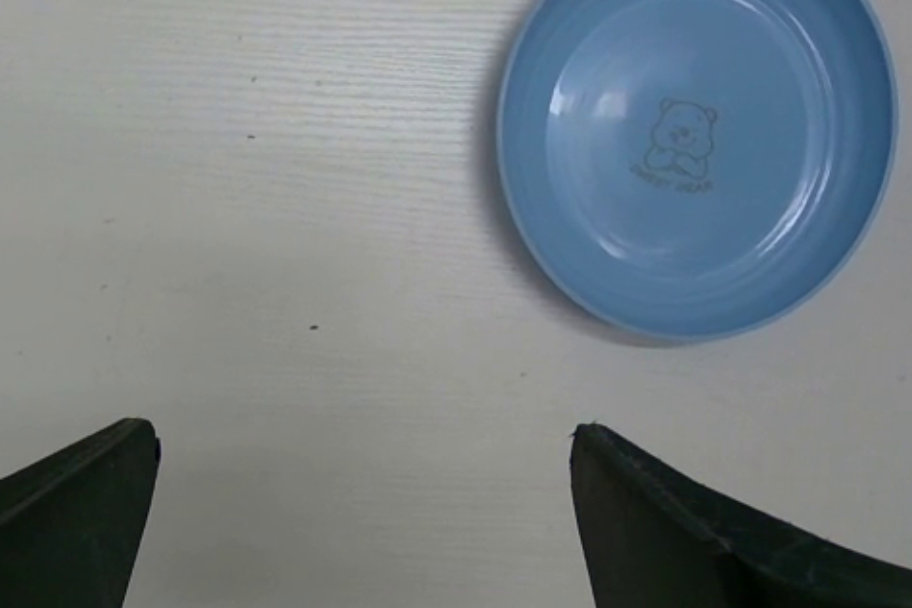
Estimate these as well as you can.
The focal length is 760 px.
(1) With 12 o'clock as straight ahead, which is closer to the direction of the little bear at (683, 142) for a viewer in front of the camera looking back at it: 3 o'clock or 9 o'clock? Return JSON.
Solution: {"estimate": "9 o'clock"}
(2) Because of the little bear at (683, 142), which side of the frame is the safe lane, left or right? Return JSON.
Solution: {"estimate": "left"}
